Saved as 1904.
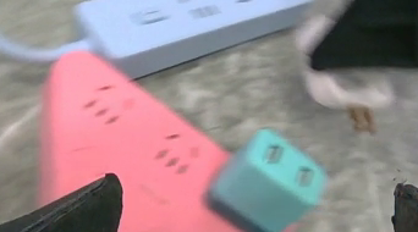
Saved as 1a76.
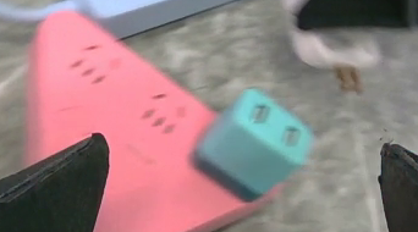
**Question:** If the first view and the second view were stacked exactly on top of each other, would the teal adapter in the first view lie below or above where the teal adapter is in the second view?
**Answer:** below

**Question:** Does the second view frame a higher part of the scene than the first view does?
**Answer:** no

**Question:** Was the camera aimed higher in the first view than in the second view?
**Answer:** yes

